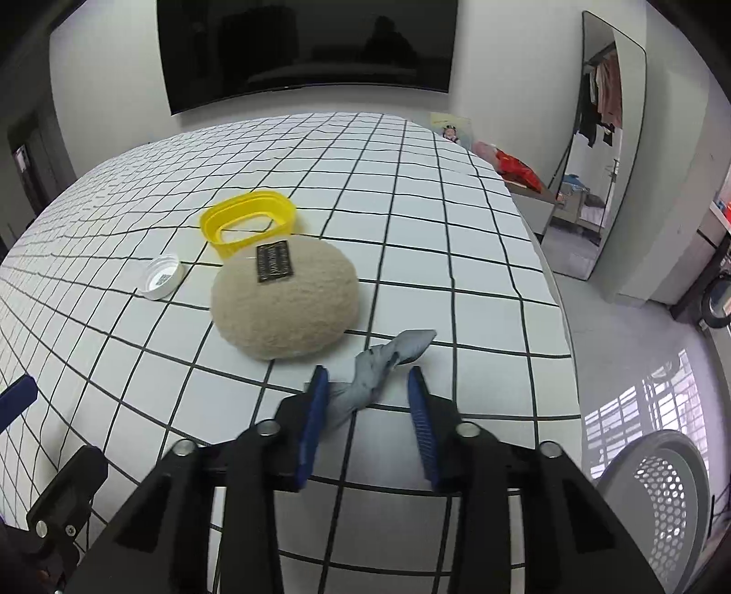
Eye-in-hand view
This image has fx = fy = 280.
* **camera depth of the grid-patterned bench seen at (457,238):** 0.203 m
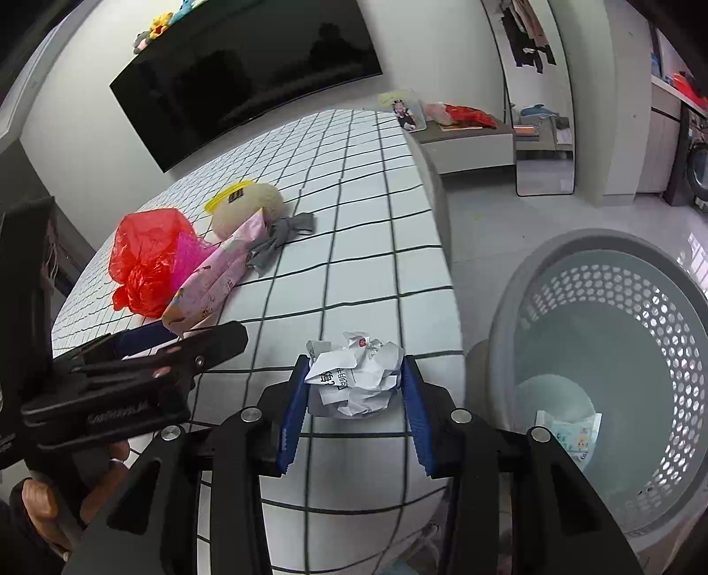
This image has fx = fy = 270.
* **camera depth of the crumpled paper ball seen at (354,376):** 0.104 m
